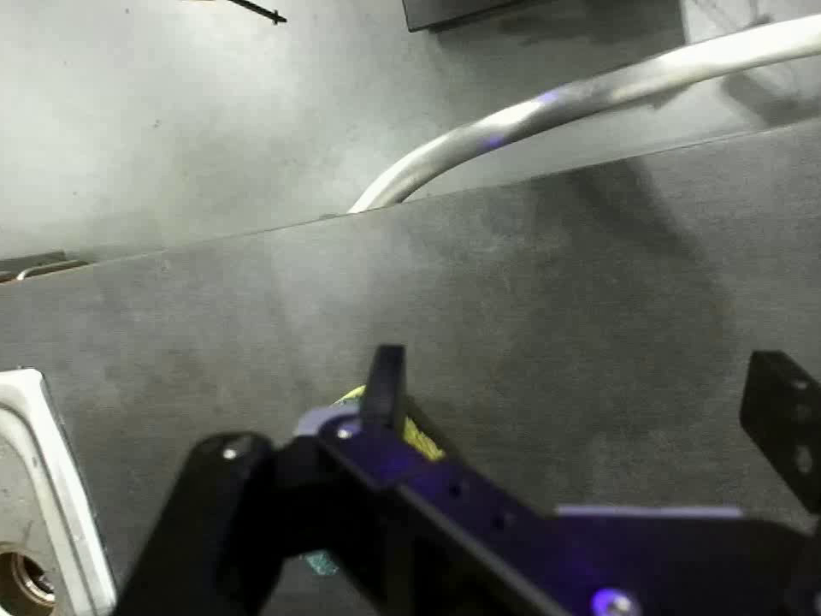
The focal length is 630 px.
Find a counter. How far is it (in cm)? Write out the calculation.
Location: (463, 316)
Edge pixels: (489, 188), (550, 503)
Apparent size = sqrt((550 - 489)^2 + (503 - 188)^2) = 321 px
Physical size: about 18.9 cm
Distance = focal length * physical size / apparent size = 630 * 18.9 / 321 = 37.1 cm
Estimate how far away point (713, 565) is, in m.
0.086
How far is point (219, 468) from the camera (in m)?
0.101
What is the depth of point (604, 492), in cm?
36.7
